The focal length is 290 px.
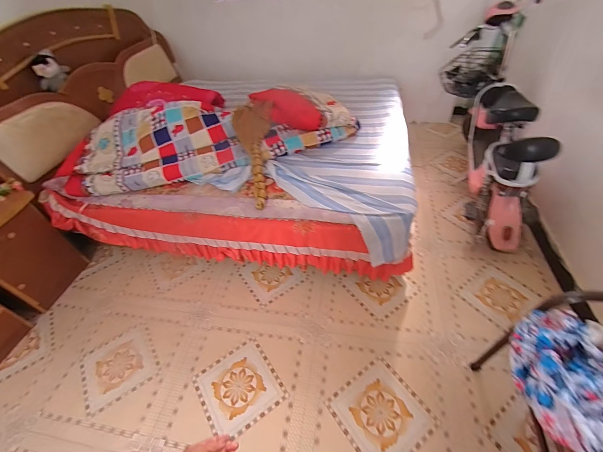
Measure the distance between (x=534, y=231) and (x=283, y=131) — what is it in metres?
1.435

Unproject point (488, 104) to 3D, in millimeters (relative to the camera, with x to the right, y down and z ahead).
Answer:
(1132, -737, 1724)

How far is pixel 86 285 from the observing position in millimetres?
1570

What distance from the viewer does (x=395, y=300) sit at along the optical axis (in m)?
1.410

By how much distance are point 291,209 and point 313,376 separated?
2.369 ft

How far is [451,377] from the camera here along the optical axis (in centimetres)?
116.8

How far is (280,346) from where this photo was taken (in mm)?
1303

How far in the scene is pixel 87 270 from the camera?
163.5cm

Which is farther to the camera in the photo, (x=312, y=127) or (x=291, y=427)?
(x=312, y=127)

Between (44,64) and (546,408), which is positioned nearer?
(546,408)

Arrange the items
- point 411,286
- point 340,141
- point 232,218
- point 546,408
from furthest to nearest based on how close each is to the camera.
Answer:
1. point 340,141
2. point 411,286
3. point 232,218
4. point 546,408

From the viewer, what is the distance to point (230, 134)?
5.243ft

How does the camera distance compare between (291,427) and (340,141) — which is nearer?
(291,427)

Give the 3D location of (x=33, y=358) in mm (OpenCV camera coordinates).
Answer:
(-1203, 596, 1279)

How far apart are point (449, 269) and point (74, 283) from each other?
2.031m

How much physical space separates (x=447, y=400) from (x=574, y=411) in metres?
0.598

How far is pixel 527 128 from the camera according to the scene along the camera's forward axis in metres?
1.687

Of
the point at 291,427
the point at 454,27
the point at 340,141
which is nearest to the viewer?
the point at 291,427

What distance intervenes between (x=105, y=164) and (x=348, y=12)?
2.207m

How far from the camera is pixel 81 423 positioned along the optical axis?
1.114 metres

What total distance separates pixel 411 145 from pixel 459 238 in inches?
38.07

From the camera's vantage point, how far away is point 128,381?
122.6cm

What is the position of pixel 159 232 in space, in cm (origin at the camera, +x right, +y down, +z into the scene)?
(-71.9, 3.3, 144.6)
